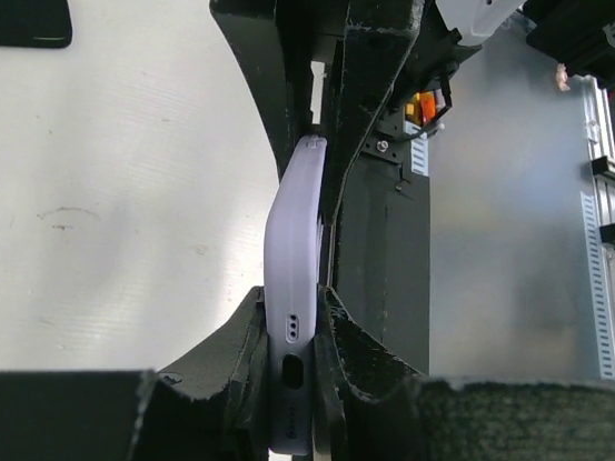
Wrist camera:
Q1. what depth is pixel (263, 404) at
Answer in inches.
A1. The camera is separated from pixel (263, 404) by 3.5 in.

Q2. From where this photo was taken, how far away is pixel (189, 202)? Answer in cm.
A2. The range from the camera to pixel (189, 202) is 41.6 cm.

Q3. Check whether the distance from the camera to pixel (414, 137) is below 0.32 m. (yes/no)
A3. no

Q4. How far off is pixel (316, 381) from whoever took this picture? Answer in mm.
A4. In this image, the depth of pixel (316, 381) is roughly 97 mm.

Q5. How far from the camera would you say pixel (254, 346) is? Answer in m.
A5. The distance between the lens and pixel (254, 346) is 0.092 m.

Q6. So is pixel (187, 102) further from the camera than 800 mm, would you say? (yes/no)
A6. no

